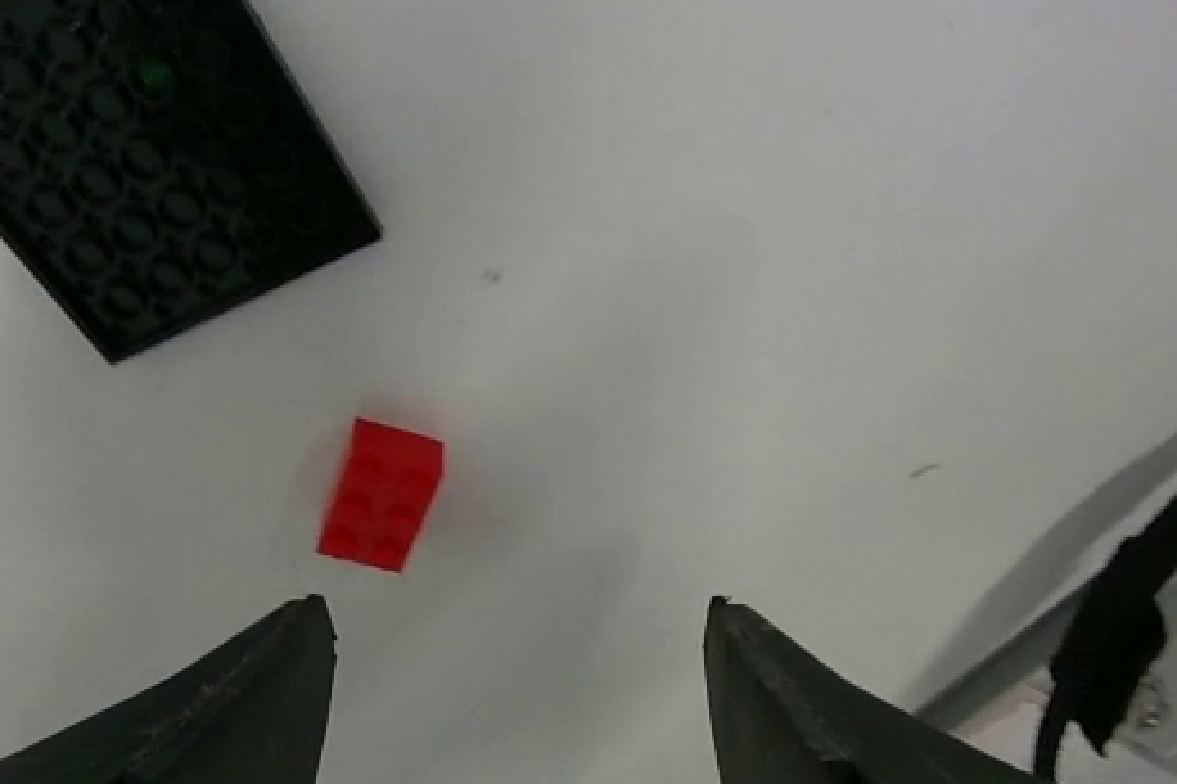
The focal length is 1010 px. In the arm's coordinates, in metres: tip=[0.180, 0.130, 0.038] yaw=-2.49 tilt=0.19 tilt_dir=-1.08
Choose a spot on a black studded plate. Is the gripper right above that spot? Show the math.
Black studded plate: pixel (116, 111)
Going straight down, the gripper lands at: (515, 467)
Offset right in the picture ≈ -0.051 m
Offset up in the picture ≈ 0.065 m
Picture right, in the arm's axes = (cos(yaw), sin(yaw)) = (cos(-2.49), sin(-2.49)) = (-0.795, -0.606)
Picture up, in the arm's axes = (-sin(yaw), cos(yaw)) = (0.606, -0.795)
Move = offset right × picture right + offset up × picture up = -0.051 × (-0.795, -0.606) + 0.065 × (0.606, -0.795) = (0.080, -0.021) m
Goal = tip + move = (0.180, 0.130) + (0.080, -0.021) = (0.260, 0.109) m
Distance to move = √(0.080² + (-0.021)²) = 0.083 m
Lined up (within 0.02 m)? 0.083 ≥ 0.02, so no
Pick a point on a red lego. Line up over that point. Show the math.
Red lego: pixel (394, 466)
Going straight down, the gripper lands at: (515, 467)
Offset right in the picture ≈ -0.020 m
Offset up in the picture ≈ 0.007 m
Picture right, in the arm's axes = (cos(yaw), sin(yaw)) = (cos(-2.49), sin(-2.49)) = (-0.795, -0.606)
Picture up, in the arm's axes = (-sin(yaw), cos(yaw)) = (0.606, -0.795)
Move = offset right × picture right + offset up × picture up = -0.020 × (-0.795, -0.606) + 0.007 × (0.606, -0.795) = (0.020, 0.007) m
Goal = tip + move = (0.180, 0.130) + (0.020, 0.007) = (0.200, 0.137) m
Distance to move = √(0.020² + 0.007²) = 0.021 m
Already lined up (within 0.02 m)? 0.021 ≥ 0.02, so no
